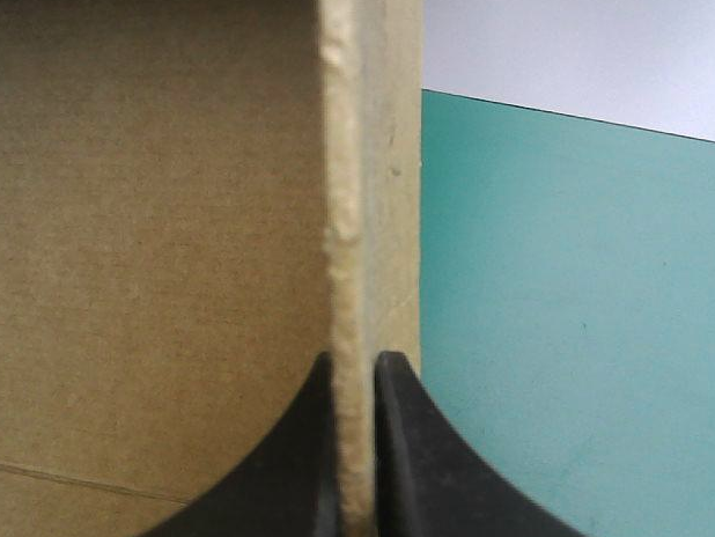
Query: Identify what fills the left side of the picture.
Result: It is a piece of brown cardboard, possibly part of a box.
Query: What's the z-distance of the spot at 284,141 from the camera? No need to be exact. Don't use digits.
Result: seventeen centimetres
Query: Quick one: the spot at 188,75 or the spot at 421,508, which is farther out from the camera?
Result: the spot at 188,75
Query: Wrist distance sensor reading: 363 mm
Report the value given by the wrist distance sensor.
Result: 363 mm
Query: How far from the camera would you say the point at pixel 160,247 is? No need to be exact. Don't use digits.
Result: eighteen centimetres
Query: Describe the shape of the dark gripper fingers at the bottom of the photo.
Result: Tapered, narrowing towards the top
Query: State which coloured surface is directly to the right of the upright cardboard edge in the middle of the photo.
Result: The teal surface
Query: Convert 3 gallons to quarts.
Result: 12 quarts
